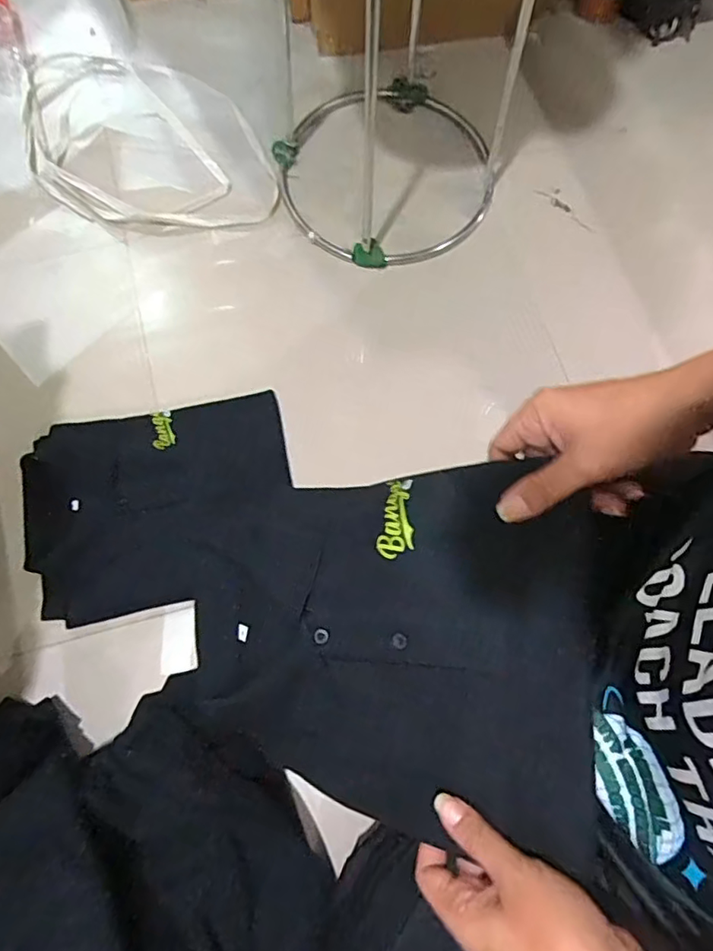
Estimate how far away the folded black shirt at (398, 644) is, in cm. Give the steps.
Edge pixels: (436, 471), (436, 846)
True size ≈ 30.2 cm
Apparent size = 846 - 471 = 375 px
Focal length ≈ 570 px
Distance from the camera = focal length * true size / apparent size = 570 * 30.2 / 375 = 45.9 cm
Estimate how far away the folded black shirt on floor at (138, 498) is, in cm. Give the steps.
Edge pixels: (23, 527), (292, 485)
True size ≈ 36.4 cm
Apparent size = sqrt((292 - 23)^2 + (527 - 485)^2) = 272 px
Distance from the camera = focal length * true size / apparent size = 570 * 36.4 / 272 = 76.3 cm
